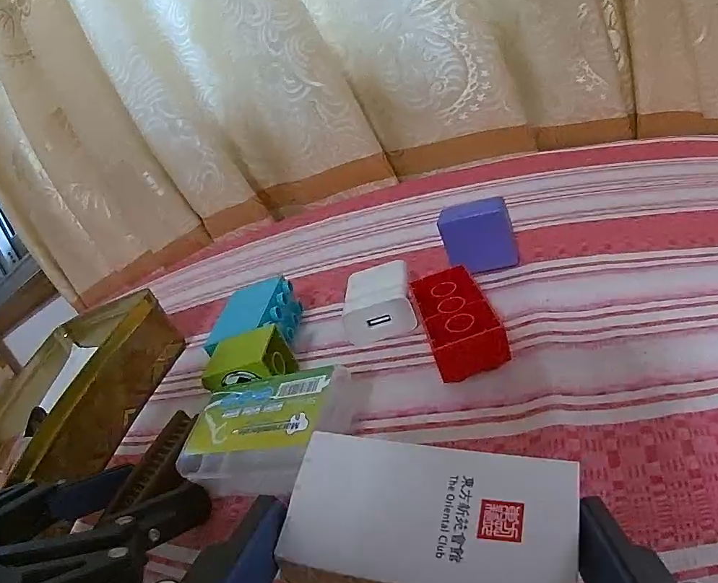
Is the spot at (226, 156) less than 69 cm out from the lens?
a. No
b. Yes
b.
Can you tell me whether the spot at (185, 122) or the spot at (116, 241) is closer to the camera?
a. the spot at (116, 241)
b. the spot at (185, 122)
b.
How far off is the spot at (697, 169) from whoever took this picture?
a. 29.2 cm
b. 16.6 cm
a.
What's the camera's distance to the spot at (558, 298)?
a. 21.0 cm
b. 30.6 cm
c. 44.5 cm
a.
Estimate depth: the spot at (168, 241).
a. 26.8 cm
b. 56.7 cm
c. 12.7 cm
b.
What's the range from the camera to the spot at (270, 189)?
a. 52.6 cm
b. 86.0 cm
a.
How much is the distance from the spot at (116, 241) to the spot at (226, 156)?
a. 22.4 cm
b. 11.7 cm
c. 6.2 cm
a.
